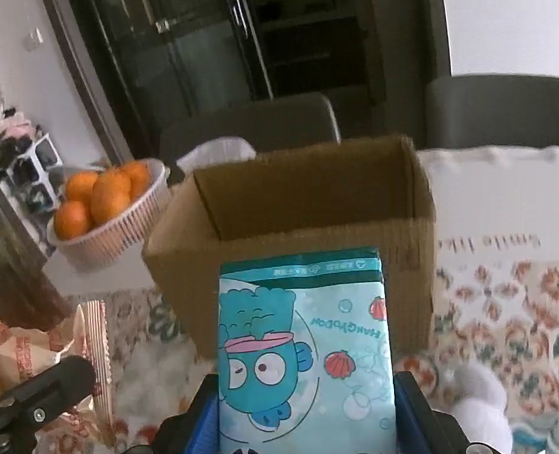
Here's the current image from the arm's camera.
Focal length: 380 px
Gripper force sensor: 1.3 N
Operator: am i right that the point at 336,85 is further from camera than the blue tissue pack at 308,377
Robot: yes
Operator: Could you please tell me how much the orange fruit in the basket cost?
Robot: I'm sorry, but I can't tell the price of the fruit from this photo.
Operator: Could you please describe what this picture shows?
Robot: A gripper is holding a light blue pack with a cartoon character on it in front of an open cardboard box, on a table with a floral cloth and a basket of orange fruit.
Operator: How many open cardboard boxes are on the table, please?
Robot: There is one open cardboard box.
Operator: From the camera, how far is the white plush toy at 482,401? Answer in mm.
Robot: about 226 millimetres
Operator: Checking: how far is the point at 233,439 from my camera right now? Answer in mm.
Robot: about 92 millimetres
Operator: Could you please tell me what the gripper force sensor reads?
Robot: It reads 1.3 N.
